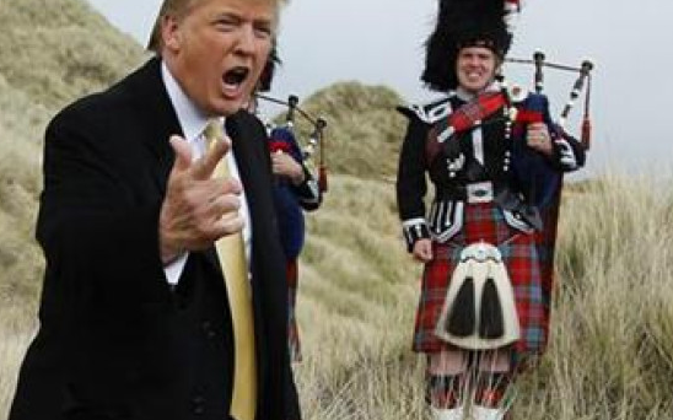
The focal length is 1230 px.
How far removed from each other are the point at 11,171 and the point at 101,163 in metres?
10.8

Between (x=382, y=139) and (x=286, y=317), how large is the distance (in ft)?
95.7

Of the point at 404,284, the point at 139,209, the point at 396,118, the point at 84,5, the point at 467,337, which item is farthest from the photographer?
the point at 84,5

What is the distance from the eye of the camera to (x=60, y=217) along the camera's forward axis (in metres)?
1.98

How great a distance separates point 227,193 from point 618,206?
468 centimetres

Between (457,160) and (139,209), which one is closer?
(139,209)

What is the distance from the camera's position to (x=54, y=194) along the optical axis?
2041mm

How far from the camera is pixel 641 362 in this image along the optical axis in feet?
16.7

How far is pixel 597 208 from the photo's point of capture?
21.1ft

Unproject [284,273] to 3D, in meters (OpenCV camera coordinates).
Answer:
(-0.10, 0.12, 2.32)

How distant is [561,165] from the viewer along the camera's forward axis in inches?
182

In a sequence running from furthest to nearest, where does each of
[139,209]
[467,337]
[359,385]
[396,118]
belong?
1. [396,118]
2. [359,385]
3. [467,337]
4. [139,209]

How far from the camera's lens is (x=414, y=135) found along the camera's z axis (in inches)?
184

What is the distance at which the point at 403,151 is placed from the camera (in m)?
4.73

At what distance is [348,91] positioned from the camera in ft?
106

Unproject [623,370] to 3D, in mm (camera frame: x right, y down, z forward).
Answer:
(1161, 649, 4994)

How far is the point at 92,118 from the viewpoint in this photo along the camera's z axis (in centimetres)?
209

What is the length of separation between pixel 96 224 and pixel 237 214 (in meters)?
0.27

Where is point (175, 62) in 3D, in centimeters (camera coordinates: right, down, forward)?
(-28, -26, 216)

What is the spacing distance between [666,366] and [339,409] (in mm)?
1364

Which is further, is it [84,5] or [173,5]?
[84,5]

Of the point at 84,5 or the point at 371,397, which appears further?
the point at 84,5

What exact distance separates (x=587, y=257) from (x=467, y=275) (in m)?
1.56
